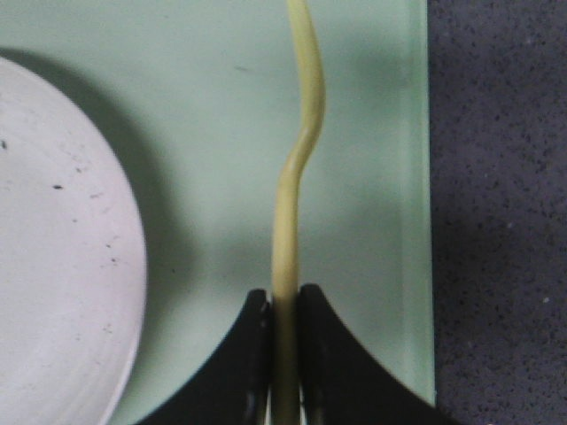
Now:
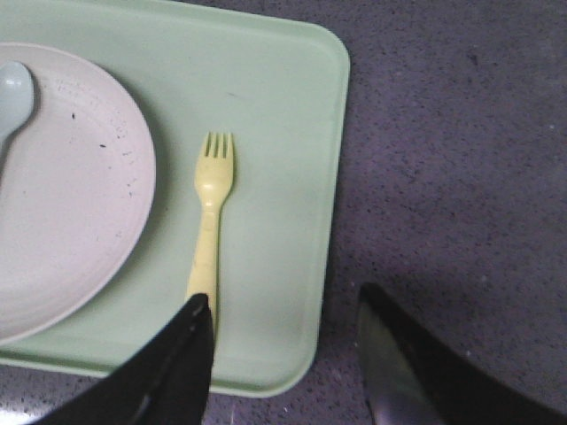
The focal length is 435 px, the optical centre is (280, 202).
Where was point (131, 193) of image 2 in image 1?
[115, 259]
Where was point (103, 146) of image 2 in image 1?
[58, 187]
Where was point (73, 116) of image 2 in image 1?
[4, 145]
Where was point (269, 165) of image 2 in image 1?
[318, 177]
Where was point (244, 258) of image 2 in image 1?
hidden
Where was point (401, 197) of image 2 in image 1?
[528, 197]
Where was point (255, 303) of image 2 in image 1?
hidden
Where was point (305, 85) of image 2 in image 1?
[354, 35]
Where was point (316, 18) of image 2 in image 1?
out of view
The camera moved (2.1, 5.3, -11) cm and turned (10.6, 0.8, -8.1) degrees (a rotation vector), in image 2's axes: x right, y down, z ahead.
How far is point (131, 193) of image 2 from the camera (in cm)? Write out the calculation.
In image 1: (115, 259)
Lens distortion: small
Without the rotation = (115, 259) rotated by (-10.6, -0.8, 8.1) degrees = (89, 318)
Parallax in y = 318 - 193 = 125 px
Pixels from centre = 318 - 202 = 116 px
Depth = (focal length * move down - pixels from centre * move ahead) / parallax = (435 * 5.3 - 116 * (-11)) / 125 = (2305.5 - (-1276)) / 125 = 3581.5 / 125 = 28.7 cm
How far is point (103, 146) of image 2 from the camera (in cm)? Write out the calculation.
In image 1: (58, 187)
Lens distortion: small
Without the rotation = (58, 187) rotated by (-10.6, -0.8, 8.1) degrees = (48, 236)
Parallax in y = 236 - 146 = 90 px
Pixels from centre = 236 - 202 = 34 px
Depth = (focal length * move down - pixels from centre * move ahead) / parallax = (435 * 5.3 - 34 * (-11)) / 90 = (2305.5 - (-374)) / 90 = 2679.5 / 90 = 29.8 cm
